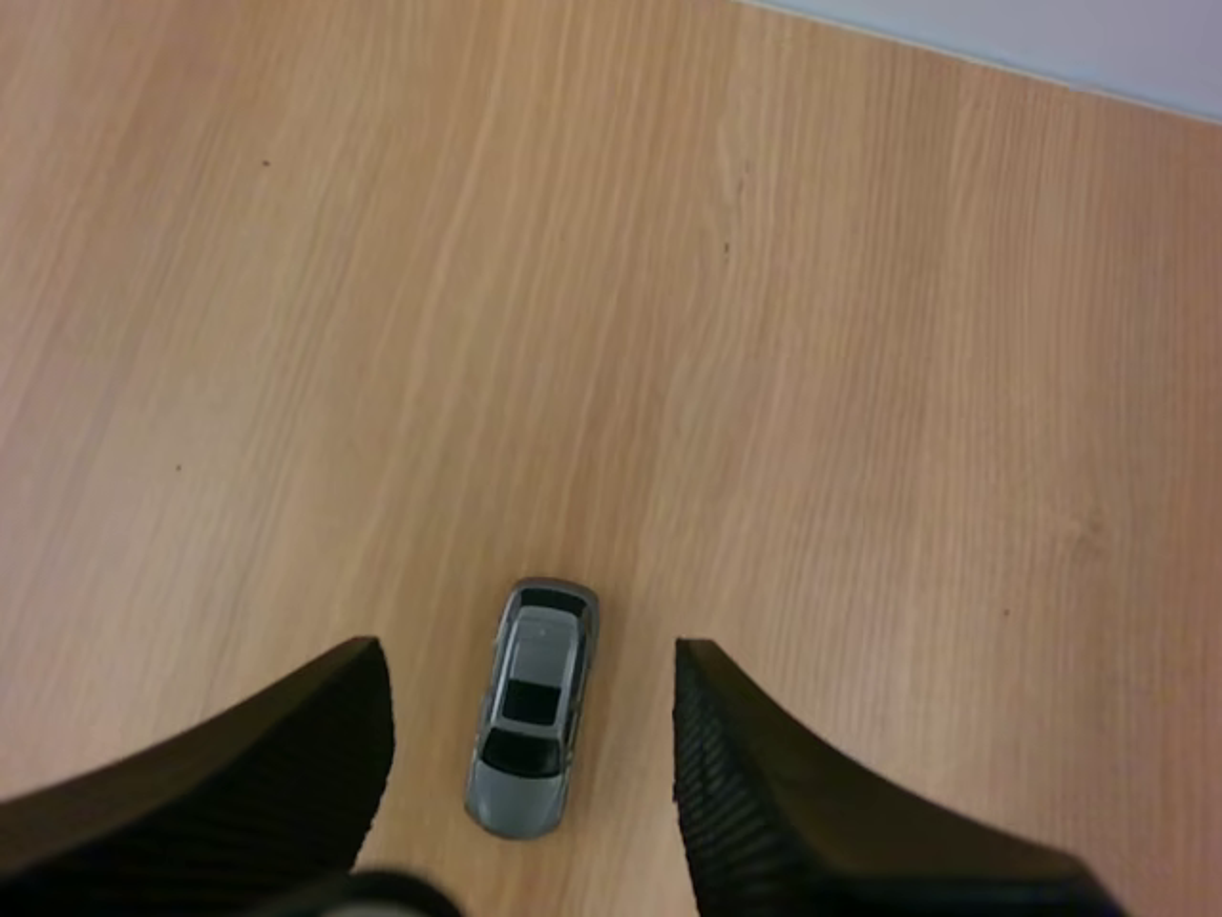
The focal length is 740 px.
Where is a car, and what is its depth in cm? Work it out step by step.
Position in the image: (548, 619)
Opposite edges: (507, 837), (557, 580)
Span in the image = √((557 − 507)² + (837 − 580)²) = 262 px
Actual span ≈ 6.7 cm
Distance from the camera = focal length × actual span ÷ span in the image = 740 × 6.7 ÷ 262 = 18.9 cm
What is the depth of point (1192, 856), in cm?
22.1
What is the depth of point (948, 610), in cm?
22.7
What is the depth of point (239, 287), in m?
0.224
